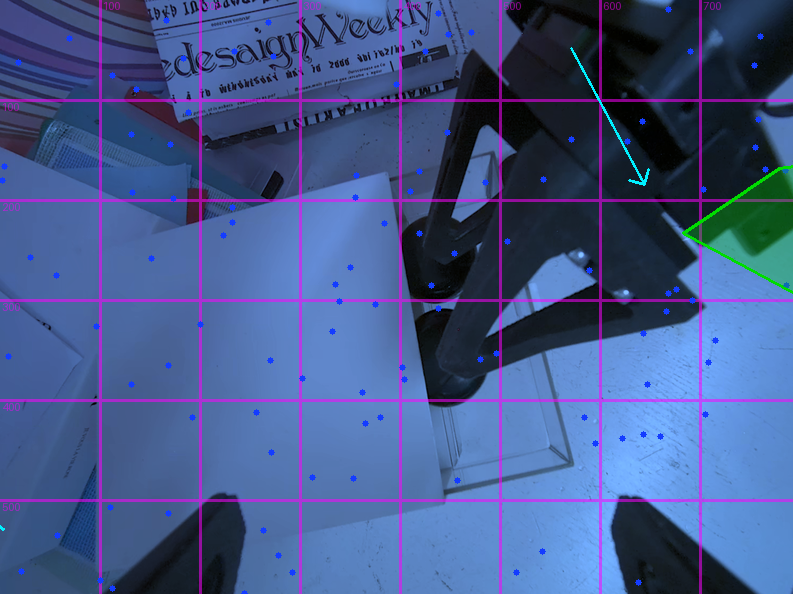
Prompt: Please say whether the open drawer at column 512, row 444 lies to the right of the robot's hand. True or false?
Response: true

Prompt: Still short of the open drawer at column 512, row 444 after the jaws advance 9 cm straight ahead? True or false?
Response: true

